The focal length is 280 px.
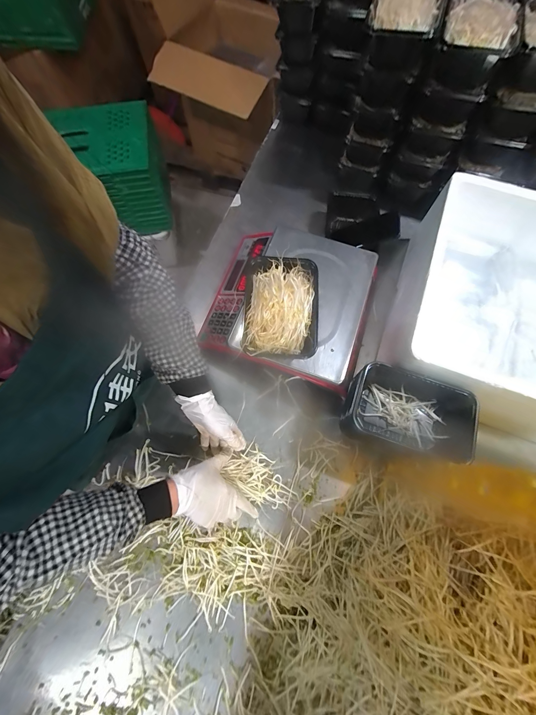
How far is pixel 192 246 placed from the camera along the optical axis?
183.2 cm

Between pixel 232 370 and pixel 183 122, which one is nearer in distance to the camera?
pixel 232 370

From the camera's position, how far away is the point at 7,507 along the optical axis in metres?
0.230

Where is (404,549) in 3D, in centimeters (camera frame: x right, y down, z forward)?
(21.3, 29.9, 43.6)

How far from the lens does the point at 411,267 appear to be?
622 mm

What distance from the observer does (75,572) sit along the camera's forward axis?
49.5 centimetres

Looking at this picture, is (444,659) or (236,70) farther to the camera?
(236,70)

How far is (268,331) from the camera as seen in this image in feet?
1.442

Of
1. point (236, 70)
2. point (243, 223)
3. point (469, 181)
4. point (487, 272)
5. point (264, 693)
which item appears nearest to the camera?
point (264, 693)

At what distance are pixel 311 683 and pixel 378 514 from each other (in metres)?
0.278

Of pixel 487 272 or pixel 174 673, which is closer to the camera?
pixel 174 673

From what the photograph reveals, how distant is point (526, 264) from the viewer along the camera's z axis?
657 mm

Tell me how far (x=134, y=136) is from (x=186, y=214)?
2.077ft

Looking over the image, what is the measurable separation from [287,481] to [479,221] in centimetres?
69.1

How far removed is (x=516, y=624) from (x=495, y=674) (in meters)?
0.059

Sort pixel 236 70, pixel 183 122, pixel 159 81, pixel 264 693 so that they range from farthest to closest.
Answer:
1. pixel 183 122
2. pixel 159 81
3. pixel 236 70
4. pixel 264 693

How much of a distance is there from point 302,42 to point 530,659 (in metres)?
1.230

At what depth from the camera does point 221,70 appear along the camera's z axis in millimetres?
1261

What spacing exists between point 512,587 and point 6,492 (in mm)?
560

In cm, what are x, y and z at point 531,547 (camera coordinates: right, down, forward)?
(35.4, 25.4, 37.5)

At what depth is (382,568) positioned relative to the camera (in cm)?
42.4

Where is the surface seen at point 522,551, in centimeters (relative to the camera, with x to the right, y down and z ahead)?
(34.6, 26.4, 38.0)

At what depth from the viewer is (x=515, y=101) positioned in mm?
516
